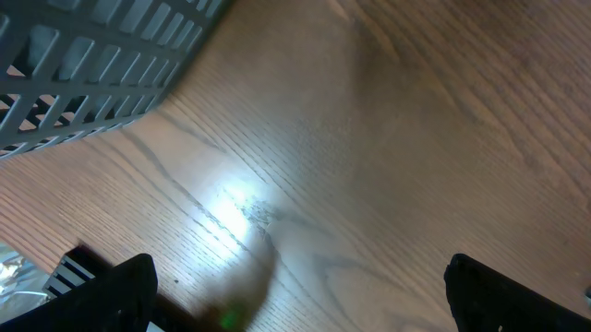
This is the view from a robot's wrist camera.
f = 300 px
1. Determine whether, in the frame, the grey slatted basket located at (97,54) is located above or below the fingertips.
Above
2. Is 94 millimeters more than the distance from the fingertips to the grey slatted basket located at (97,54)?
No
